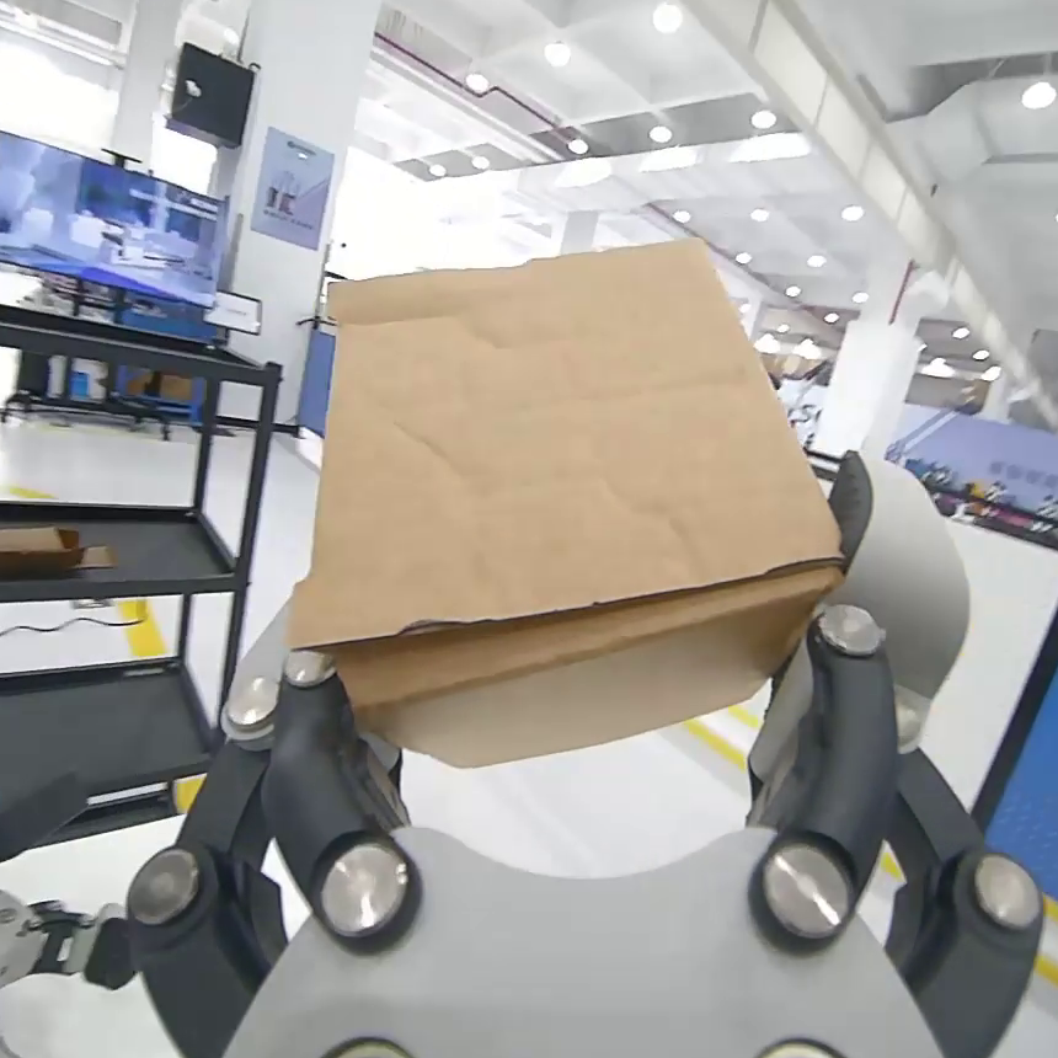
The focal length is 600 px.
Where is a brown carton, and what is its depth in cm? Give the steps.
Location: (577, 528)
Edge pixels: (315, 535), (812, 475)
Size in pixels = sqrt((812 - 315)**2 + (535 - 475)**2) = 501 px
True size ~ 8.0 cm
Depth = focal length * true size / size in pixels = 600 * 8.0 / 501 = 9.6 cm
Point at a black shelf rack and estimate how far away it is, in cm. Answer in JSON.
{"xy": [129, 727], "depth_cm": 99.6}
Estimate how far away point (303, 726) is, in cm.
7.4
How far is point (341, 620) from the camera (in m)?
0.084
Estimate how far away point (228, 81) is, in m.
3.064
